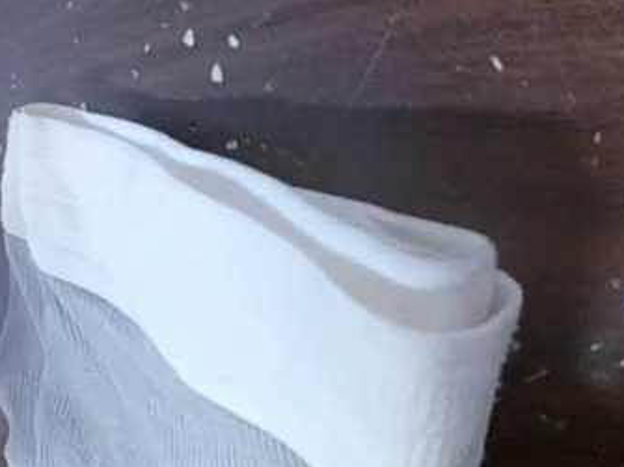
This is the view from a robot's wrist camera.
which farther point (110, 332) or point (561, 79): Point (110, 332).
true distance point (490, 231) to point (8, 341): 180 millimeters.
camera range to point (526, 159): 79 millimeters.
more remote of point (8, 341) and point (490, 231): Point (8, 341).
